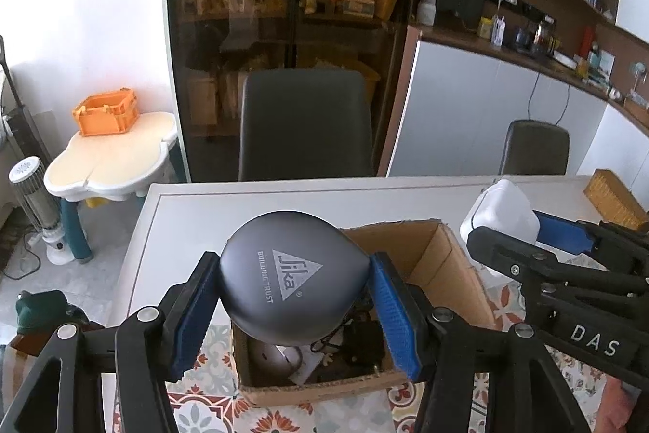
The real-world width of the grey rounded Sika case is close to 5 centimeters.
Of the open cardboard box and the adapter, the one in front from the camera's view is the adapter.
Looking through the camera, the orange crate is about 108 centimeters away.
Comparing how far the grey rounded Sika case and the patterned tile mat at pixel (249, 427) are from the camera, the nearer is the grey rounded Sika case.
